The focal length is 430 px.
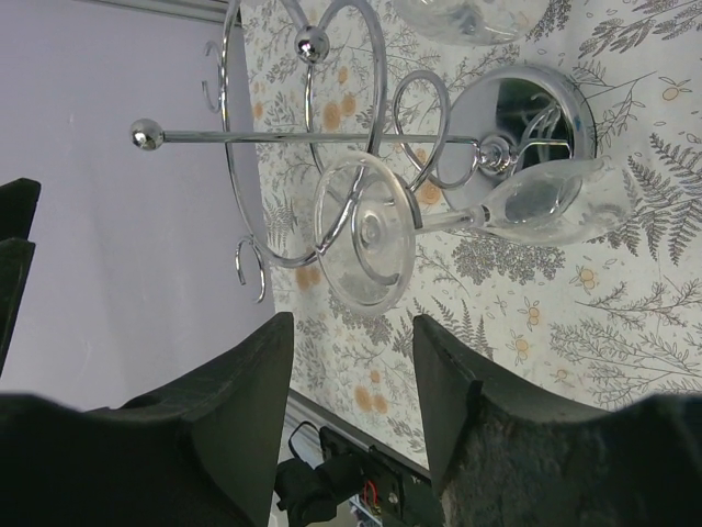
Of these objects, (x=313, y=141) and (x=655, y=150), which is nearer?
(x=313, y=141)

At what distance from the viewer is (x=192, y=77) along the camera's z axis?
767 millimetres

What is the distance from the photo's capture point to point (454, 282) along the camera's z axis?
46.0 centimetres

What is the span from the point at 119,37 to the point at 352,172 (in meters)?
0.719

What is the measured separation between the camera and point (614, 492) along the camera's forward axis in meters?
0.039

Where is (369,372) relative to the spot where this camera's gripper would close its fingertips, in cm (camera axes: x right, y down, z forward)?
(2.1, 13.0, 46.2)

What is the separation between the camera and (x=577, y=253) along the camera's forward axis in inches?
13.81

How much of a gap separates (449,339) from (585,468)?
72mm

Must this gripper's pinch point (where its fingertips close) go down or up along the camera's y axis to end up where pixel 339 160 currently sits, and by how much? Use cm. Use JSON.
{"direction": "up", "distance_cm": 6.5}

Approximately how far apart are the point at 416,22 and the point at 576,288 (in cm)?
24.6

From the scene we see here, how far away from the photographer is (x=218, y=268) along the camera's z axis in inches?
32.48

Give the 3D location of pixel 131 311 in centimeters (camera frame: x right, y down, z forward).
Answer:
(-38.7, 7.4, 73.8)

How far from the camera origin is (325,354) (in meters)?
0.702

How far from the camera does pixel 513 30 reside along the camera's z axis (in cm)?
25.8

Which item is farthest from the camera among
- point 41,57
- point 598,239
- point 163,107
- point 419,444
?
point 163,107

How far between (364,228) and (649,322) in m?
0.257

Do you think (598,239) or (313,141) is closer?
(313,141)

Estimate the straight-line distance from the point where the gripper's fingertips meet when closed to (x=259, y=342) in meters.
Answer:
0.043

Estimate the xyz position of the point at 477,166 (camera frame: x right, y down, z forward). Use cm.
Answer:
(11.1, -9.2, 38.9)

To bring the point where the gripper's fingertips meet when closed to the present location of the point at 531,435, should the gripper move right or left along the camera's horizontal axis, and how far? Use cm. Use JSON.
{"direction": "right", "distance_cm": 2.1}

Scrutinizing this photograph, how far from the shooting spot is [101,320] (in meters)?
0.711

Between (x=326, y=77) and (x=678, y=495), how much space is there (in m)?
0.615

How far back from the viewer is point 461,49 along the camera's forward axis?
0.406 m

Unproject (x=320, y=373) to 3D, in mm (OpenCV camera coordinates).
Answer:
(-57, 177, 724)

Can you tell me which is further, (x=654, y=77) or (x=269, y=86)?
(x=269, y=86)

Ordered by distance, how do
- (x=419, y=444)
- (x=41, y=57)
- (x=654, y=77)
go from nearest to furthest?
(x=654, y=77) → (x=419, y=444) → (x=41, y=57)

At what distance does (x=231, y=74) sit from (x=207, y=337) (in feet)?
1.660
